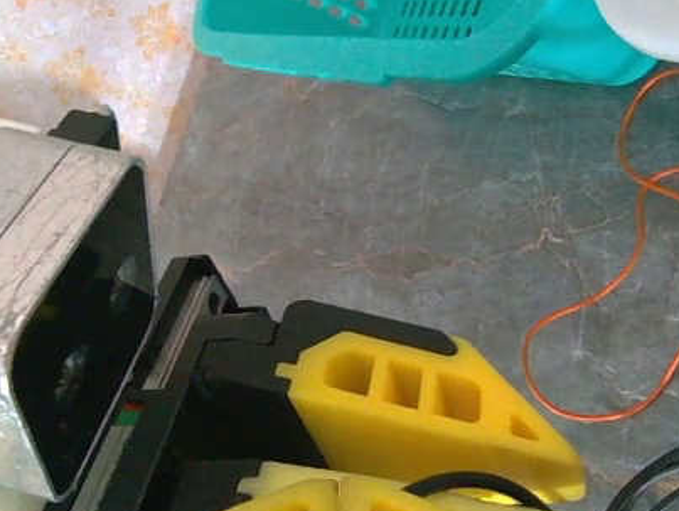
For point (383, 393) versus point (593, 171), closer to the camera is point (383, 393).
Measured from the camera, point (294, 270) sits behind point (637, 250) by 18.5 cm.
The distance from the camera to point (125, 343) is 12.6 cm.
